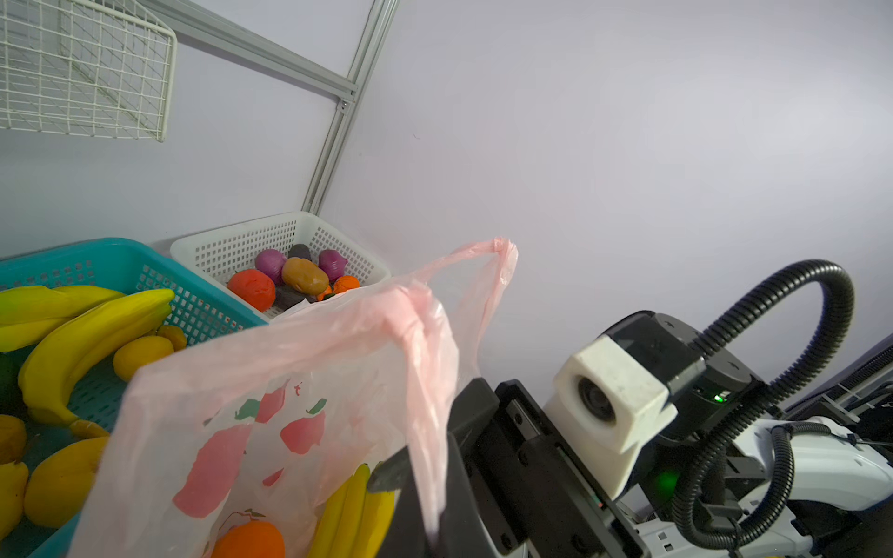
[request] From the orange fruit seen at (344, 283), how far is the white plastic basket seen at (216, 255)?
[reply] About 23.4 cm, straight-line.
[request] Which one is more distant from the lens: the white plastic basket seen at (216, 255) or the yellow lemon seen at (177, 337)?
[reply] It's the white plastic basket.
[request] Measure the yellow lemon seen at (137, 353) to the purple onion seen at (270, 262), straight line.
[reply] About 26.5 cm apart.
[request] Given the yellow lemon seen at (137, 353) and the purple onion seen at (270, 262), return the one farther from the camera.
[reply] I'd go with the purple onion.
